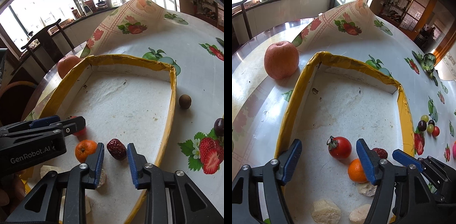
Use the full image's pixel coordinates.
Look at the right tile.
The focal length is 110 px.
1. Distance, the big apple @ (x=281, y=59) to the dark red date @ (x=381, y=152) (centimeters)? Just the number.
21.3
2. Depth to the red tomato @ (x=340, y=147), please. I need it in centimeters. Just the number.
12.3
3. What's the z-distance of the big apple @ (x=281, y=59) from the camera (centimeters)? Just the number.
13.1
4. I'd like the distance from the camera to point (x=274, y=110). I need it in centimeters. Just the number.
14.3
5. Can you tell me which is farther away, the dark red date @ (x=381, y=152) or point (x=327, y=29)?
point (x=327, y=29)
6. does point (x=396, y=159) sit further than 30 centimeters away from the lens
no
